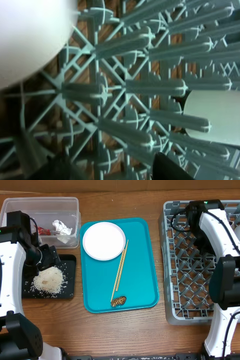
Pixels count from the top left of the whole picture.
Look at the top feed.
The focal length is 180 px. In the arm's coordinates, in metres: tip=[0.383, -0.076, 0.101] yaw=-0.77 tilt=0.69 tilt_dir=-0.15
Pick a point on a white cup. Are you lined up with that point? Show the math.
White cup: pixel (234, 118)
Going straight down, the gripper lands at: (60, 129)
Gap right in the picture ≈ 0.163 m
Gap up in the picture ≈ 0.007 m
Picture right, in the arm's axes = (cos(yaw), sin(yaw)) = (cos(-0.77), sin(-0.77)) = (0.718, -0.696)
Picture up, in the arm's axes = (-sin(yaw), cos(yaw)) = (0.696, 0.718)
Move = gap right × picture right + gap up × picture up = 0.163 × (0.718, -0.696) + 0.007 × (0.696, 0.718) = (0.122, -0.108) m
Target = tip + move = (0.383, -0.076) + (0.122, -0.108) = (0.505, -0.184) m
Length of the move = √(0.122² + (-0.108)²) = 0.163 m
Lined up (within 0.02 m)? 0.163 ≥ 0.02, so no
